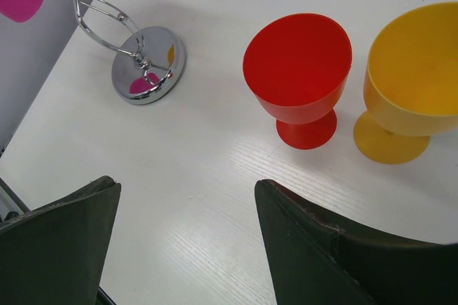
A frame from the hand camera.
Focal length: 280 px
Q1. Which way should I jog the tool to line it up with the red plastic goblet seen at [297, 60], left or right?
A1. Right

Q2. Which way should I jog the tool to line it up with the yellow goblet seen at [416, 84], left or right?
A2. Right

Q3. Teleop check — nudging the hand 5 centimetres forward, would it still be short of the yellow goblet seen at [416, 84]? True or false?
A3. True

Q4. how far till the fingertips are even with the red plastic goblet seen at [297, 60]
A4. 14.6 centimetres

